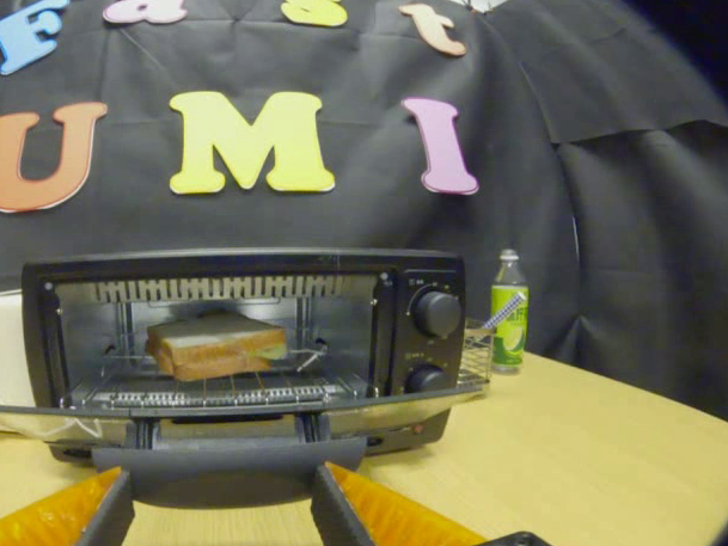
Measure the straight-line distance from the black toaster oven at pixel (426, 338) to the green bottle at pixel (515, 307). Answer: From the black toaster oven at pixel (426, 338) to the green bottle at pixel (515, 307) it is 33.8 centimetres.
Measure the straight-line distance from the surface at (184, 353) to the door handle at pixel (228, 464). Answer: From the surface at (184, 353) to the door handle at pixel (228, 464) it is 16.3 centimetres.
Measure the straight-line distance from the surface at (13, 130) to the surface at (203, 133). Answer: From the surface at (13, 130) to the surface at (203, 133) it is 48.3 centimetres.
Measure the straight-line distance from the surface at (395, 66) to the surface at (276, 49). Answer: From the surface at (395, 66) to the surface at (276, 49) it is 33.1 centimetres.
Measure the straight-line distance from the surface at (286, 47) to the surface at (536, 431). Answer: From the surface at (286, 47) to the surface at (536, 431) it is 111.8 centimetres.
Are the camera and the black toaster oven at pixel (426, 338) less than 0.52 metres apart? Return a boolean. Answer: True
